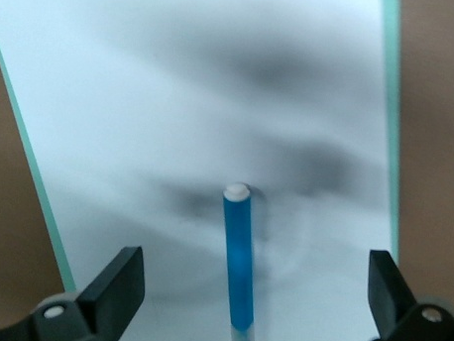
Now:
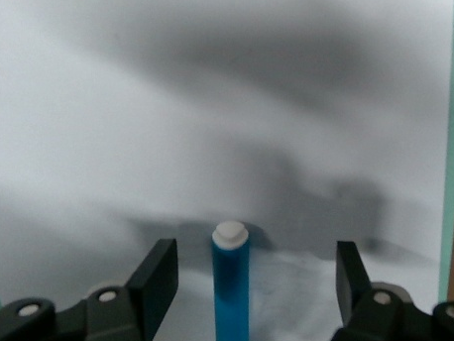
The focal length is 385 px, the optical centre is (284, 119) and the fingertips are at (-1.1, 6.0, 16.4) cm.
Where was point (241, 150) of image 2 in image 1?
[239, 124]
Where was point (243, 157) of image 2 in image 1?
[241, 130]
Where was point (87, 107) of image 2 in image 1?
[130, 101]
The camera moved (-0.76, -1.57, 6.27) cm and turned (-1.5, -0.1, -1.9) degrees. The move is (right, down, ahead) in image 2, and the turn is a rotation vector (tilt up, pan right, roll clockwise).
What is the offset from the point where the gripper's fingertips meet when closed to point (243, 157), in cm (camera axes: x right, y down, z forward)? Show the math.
In image 1: (241, 130)
Lens distortion: small
Corrected for the turn = (241, 130) rotated by (1.5, 0.1, 1.9) degrees = (242, 118)
Parallax in y = 118 - 157 = -39 px
Pixels from centre = 118 - 119 = -1 px
Depth = (focal length * move down - pixels from centre * move ahead) / parallax = (385 * (-1.57) - (-1) * 6.27) / (-39) = (-604.45 - (-6.27)) / (-39) = -598.18 / (-39) = 15.3 cm
Right of the camera = (x - centre x) * depth / focal length = (243 - 284) * 15.3 / 385 = -1.6 cm
Down from the camera = (y - centre y) * depth / focal length = (157 - 119) * 15.3 / 385 = 1.5 cm
From the fingertips = (right, down, depth) - fingertips = (-1.6, 1.5, 15.3) - (-1.1, 6.0, 16.4) = (-0.5, -4.5, -1.1) cm
Is that point where the fingertips would close? no
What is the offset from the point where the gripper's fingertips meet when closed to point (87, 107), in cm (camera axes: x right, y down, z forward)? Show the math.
In image 1: (130, 101)
Lens distortion: small
Corrected for the turn = (130, 101) rotated by (1.5, 0.1, 1.9) degrees = (131, 86)
Parallax in x = 131 - 87 = 44 px
Pixels from centre = 131 - 284 = -153 px
Depth = (focal length * move right - pixels from centre * move ahead) / parallax = (385 * (-0.76) - (-153) * 6.27) / 44 = (-292.6 - (-959.31)) / 44 = 666.71 / 44 = 15.2 cm
Right of the camera = (x - centre x) * depth / focal length = (87 - 284) * 15.2 / 385 = -7.8 cm
Down from the camera = (y - centre y) * depth / focal length = (107 - 119) * 15.2 / 385 = -0.5 cm
From the fingertips = (right, down, depth) - fingertips = (-7.8, -0.5, 15.2) - (-1.1, 6.0, 16.4) = (-6.7, -6.5, -1.2) cm
Is that point where the fingertips would close? no
